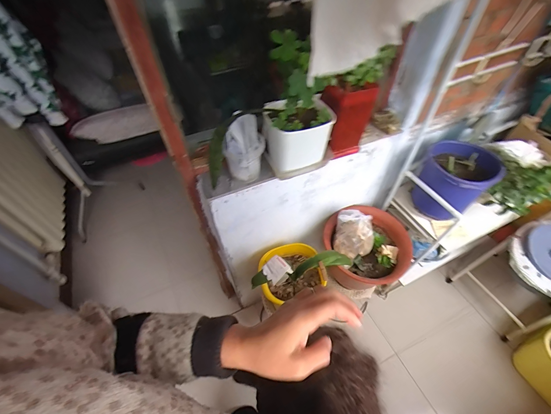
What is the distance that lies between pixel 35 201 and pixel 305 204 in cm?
122.3

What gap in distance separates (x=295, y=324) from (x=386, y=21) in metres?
0.31

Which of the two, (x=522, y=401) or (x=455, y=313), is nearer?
(x=522, y=401)

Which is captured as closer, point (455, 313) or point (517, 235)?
point (517, 235)

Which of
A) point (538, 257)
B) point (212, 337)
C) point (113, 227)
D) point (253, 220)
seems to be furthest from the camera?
point (113, 227)

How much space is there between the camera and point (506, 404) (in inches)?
45.29

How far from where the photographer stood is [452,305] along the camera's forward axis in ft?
4.88

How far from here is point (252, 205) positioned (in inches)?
32.45

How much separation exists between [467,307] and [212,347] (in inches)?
66.88

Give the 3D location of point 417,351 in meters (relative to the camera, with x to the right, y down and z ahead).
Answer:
(0.686, 0.699, 1.295)

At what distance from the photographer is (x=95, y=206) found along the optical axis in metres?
1.62

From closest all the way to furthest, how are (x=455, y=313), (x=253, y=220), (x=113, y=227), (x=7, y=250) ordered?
(x=253, y=220) < (x=7, y=250) < (x=455, y=313) < (x=113, y=227)

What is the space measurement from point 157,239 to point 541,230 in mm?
1995

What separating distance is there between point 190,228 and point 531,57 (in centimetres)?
175.6

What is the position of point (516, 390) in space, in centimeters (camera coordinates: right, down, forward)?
(107.0, 81.3, 118.7)

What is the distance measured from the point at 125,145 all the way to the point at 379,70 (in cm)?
147.6

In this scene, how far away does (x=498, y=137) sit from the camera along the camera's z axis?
4.117ft

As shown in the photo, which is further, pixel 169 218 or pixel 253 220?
pixel 169 218

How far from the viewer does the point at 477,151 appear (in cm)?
90.8

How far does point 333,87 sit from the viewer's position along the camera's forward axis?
0.69 metres

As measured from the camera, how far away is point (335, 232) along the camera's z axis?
105.9 centimetres

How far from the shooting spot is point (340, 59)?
327 millimetres

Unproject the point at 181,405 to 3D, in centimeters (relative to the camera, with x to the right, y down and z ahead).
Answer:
(-8.3, 17.5, 23.6)
